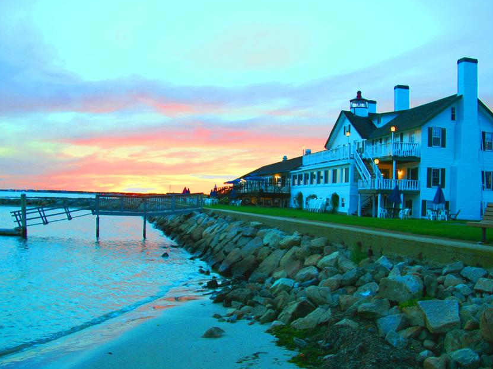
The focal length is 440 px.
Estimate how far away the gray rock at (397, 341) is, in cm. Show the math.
Edge pixels: (387, 333), (405, 346)
Real size ≈ 33.2 cm
Size in the image = √((405 - 387)² + (346 - 333)²) = 22 px
Distance = focal length × real size / size in the image = 440 × 33.2 / 22 = 664.0 cm
